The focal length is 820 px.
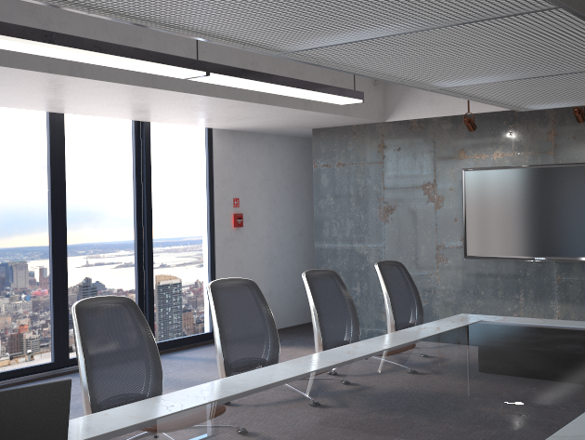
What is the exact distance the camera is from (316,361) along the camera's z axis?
175 inches

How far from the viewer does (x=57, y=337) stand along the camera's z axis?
8.00 metres

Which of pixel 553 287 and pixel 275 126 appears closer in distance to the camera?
pixel 553 287

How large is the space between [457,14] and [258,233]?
7.45 metres

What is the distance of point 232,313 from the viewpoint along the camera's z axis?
4.75 meters

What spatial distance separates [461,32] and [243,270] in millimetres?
6986

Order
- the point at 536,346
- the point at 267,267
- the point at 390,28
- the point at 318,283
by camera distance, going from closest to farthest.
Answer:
1. the point at 390,28
2. the point at 536,346
3. the point at 318,283
4. the point at 267,267

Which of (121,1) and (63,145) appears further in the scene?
(63,145)

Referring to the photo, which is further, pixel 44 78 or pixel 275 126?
pixel 275 126

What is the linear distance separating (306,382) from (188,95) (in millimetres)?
3562

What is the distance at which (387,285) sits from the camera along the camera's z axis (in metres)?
6.06

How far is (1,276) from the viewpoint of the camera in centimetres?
750

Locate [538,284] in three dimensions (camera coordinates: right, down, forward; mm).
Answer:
(2481, 647, 8497)

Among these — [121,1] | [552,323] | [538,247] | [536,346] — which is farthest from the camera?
[538,247]

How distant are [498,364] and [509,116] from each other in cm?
480

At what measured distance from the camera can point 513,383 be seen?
385cm

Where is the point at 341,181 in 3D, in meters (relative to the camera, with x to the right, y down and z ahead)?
(0.57, -0.45, 9.81)

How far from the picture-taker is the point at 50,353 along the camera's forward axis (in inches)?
313

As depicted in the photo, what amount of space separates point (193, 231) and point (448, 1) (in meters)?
6.83

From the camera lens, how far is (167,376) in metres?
7.86

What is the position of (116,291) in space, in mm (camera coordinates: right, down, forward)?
(-1867, 759, 8667)

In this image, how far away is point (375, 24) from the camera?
3375 mm

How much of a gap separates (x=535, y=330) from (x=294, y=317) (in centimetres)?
597
